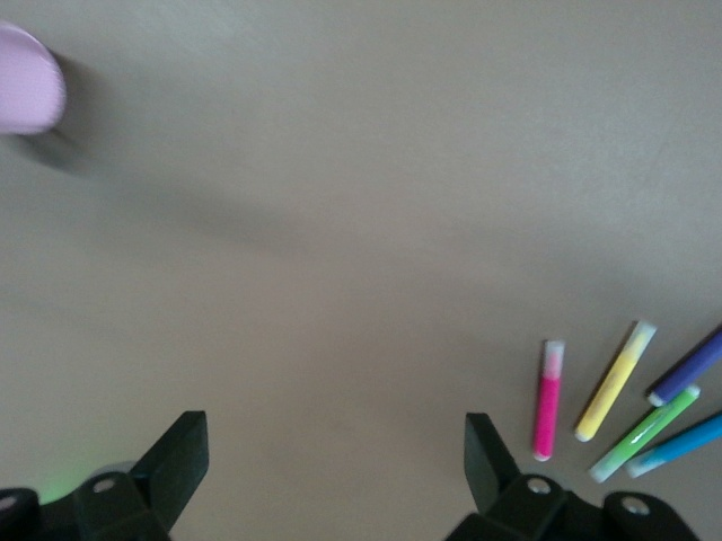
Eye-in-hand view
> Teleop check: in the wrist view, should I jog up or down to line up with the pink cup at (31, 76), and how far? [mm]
201mm up
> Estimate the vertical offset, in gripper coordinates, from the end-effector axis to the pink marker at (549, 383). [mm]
62mm down
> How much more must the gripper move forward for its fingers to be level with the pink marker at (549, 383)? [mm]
243mm
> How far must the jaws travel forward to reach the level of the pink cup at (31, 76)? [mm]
190mm
